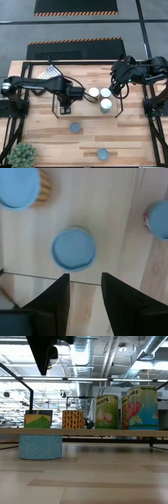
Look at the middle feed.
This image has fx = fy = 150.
Query: Could you tell me whether the blue-lidded can at x=73, y=249 would fit into a gap 4 inches wide? (yes/no)
Result: Yes.
Query: How far does the blue-lidded can at x=73, y=249 lie from the point of view of this shot in inches?
Result: Close to 8.7 inches.
